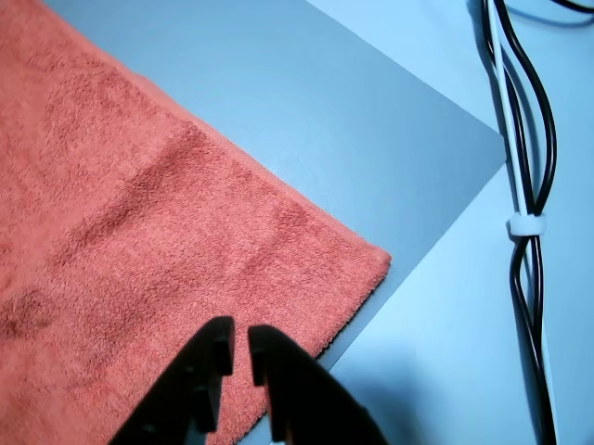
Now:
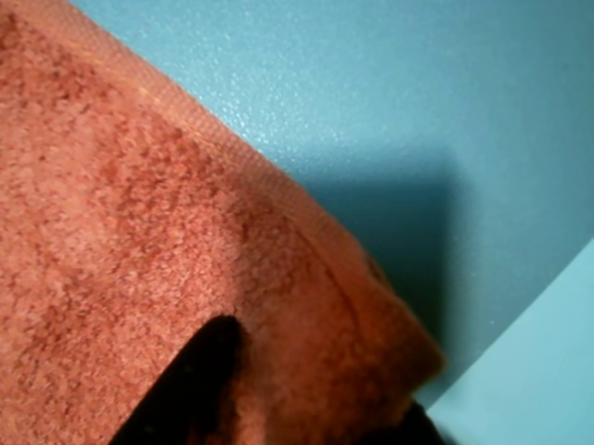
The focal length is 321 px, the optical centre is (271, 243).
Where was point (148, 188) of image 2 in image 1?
[286, 220]
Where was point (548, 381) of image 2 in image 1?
[431, 295]
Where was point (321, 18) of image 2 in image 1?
[339, 172]
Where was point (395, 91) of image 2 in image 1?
[363, 192]
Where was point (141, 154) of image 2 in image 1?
[285, 209]
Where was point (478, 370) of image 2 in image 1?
[401, 289]
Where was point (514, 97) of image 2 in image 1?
[403, 194]
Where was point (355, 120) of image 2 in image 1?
[351, 201]
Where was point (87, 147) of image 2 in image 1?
[268, 208]
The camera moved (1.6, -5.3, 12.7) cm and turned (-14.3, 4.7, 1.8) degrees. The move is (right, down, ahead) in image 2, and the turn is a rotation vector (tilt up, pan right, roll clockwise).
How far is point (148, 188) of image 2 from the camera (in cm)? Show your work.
Same point in image 1: (286, 220)
Lens distortion: small
Corrected for the turn = (286, 220) rotated by (14.3, -4.7, -1.8) degrees = (258, 136)
Disparity in x = 258 - 148 = 110 px
Pixels from centre = 258 - 271 = -13 px
Depth = (focal length * move right - pixels from centre * move ahead) / disparity = (321 * 1.6 - (-13) * 12.7) / 110 = (513.6 - (-165.1)) / 110 = 678.7 / 110 = 6.2 cm
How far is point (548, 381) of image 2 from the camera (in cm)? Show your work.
Same point in image 1: (431, 295)
Lens distortion: small
Corrected for the turn = (431, 295) rotated by (14.3, -4.7, -1.8) degrees = (399, 209)
Disparity in y = 209 - 381 = -172 px
Pixels from centre = 209 - 243 = -34 px
Depth = (focal length * move down - pixels from centre * move ahead) / disparity = (321 * (-5.3) - (-34) * 12.7) / (-172) = (-1701.3 - (-431.8)) / (-172) = -1269.5 / (-172) = 7.4 cm
